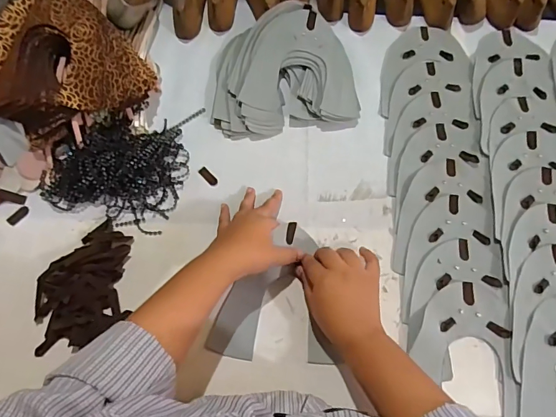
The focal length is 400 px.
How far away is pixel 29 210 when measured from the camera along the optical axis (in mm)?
516

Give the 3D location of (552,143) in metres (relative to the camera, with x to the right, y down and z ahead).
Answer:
(0.383, -0.090, 0.555)

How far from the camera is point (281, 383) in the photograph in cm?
44.0

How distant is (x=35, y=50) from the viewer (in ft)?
1.675

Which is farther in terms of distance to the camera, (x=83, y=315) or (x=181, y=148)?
(x=181, y=148)

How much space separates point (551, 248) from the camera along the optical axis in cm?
49.7

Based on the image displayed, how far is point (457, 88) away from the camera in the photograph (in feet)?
1.911

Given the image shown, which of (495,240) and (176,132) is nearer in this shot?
(495,240)

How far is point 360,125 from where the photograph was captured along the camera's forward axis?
1.864ft

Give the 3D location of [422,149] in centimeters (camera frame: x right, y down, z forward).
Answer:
(19.9, -8.1, 54.8)

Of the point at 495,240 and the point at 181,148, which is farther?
the point at 181,148

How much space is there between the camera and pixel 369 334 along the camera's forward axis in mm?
396

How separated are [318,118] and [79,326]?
0.391m

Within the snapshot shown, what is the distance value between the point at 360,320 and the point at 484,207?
0.243 m

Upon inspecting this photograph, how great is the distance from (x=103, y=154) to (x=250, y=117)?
0.640ft

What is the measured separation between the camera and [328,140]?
1.838 ft

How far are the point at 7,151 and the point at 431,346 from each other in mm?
565

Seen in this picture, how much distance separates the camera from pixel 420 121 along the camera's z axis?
56.2 cm

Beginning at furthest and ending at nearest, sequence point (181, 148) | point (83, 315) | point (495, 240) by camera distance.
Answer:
1. point (181, 148)
2. point (495, 240)
3. point (83, 315)

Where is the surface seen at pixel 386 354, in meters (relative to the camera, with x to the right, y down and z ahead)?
(0.104, 0.141, 0.384)

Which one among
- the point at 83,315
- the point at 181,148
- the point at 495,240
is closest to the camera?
the point at 83,315

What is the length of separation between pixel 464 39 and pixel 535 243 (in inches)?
13.21

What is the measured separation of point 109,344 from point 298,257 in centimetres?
22.3
